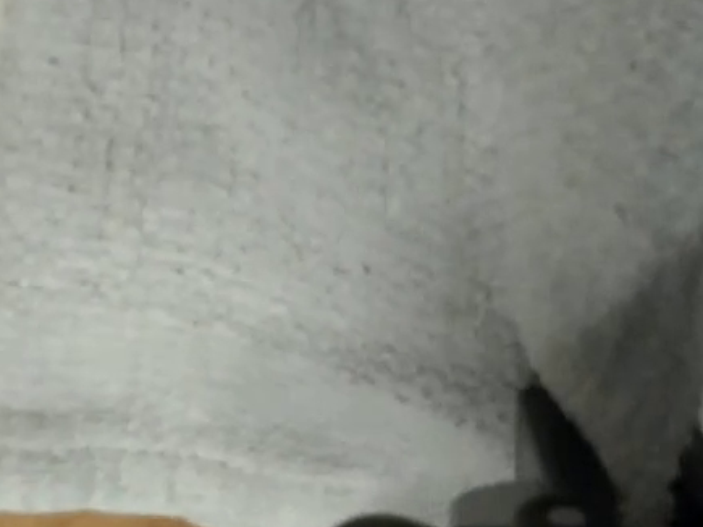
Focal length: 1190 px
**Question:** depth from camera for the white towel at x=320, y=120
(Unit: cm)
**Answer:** 17.1cm.

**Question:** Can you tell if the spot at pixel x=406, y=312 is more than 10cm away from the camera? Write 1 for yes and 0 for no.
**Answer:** 1

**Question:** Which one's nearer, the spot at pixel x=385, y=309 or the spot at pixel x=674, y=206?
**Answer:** The spot at pixel x=674, y=206.

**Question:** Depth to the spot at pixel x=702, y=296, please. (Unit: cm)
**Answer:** 15.1cm.

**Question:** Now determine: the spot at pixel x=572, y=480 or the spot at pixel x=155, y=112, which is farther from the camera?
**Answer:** The spot at pixel x=155, y=112.

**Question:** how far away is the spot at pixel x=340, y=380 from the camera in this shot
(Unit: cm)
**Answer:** 18.4cm.

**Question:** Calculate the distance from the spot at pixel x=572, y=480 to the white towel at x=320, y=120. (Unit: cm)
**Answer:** 6.5cm.

